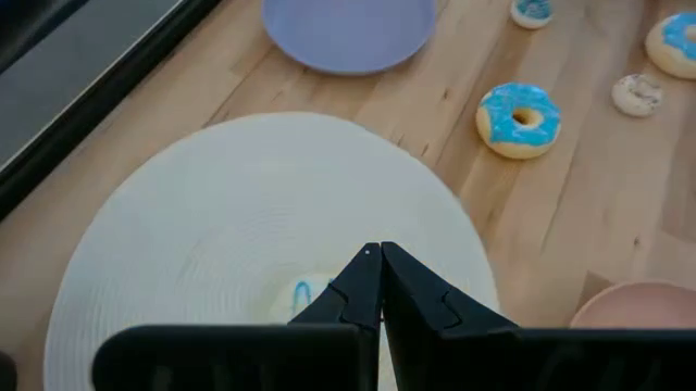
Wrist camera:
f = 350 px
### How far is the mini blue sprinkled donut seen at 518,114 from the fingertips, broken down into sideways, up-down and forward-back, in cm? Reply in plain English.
For the jaws to reach the mini blue sprinkled donut seen at 518,114, they need to travel 15.9 centimeters to the right, 1.5 centimeters up and 26.8 centimeters forward.

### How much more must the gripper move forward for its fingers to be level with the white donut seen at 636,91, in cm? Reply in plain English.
The white donut seen at 636,91 lies ahead of the gripper tips, along the gripper axis, by 29.8 centimeters.

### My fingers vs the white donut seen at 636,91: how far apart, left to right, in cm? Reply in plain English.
For the fingers to line up with the white donut seen at 636,91, the hand should shift 29.8 centimeters to the right.

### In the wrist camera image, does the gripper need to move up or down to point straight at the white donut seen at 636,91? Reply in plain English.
As shown by the wrist cam, the gripper reaches the white donut seen at 636,91 in aim by moving up.

